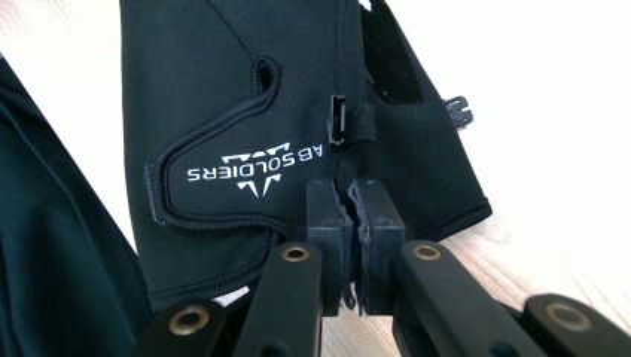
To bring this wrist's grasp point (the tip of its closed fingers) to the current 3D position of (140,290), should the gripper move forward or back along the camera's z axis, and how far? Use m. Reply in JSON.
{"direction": "forward", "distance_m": 0.059}

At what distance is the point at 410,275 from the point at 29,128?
0.804 feet

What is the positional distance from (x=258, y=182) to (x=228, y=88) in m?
0.037

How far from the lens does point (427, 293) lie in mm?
58

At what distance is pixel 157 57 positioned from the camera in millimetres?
122

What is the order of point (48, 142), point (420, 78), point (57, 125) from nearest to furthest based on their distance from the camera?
point (420, 78) < point (57, 125) < point (48, 142)

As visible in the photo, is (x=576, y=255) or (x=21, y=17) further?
(x=21, y=17)

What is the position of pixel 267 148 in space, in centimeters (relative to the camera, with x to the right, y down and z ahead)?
(-1.5, -1.0, 10.4)

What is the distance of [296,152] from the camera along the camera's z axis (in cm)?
10.3

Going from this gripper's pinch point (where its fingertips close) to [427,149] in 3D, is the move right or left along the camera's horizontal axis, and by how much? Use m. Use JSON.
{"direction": "right", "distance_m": 0.026}

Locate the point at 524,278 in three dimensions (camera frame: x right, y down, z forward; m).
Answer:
(0.076, 0.036, 0.115)

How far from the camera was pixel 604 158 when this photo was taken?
116mm

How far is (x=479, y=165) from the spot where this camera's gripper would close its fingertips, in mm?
56

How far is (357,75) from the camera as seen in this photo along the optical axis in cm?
10.0

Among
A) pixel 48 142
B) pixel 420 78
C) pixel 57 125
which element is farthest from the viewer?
pixel 48 142

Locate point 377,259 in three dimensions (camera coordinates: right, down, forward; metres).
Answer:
(0.015, 0.019, 0.076)

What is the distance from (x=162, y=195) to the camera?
0.104 meters

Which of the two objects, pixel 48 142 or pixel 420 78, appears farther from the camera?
pixel 48 142

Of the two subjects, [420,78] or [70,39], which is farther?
[70,39]

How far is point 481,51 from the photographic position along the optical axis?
0.419 feet

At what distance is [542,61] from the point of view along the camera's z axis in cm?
12.4

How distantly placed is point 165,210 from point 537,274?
0.131 metres

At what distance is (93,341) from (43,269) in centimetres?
4.4

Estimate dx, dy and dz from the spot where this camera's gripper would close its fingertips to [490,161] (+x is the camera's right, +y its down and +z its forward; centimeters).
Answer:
(5.8, -1.5, 1.0)

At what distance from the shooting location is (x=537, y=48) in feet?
0.409

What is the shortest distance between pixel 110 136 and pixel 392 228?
136 millimetres

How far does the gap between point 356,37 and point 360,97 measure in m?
0.019
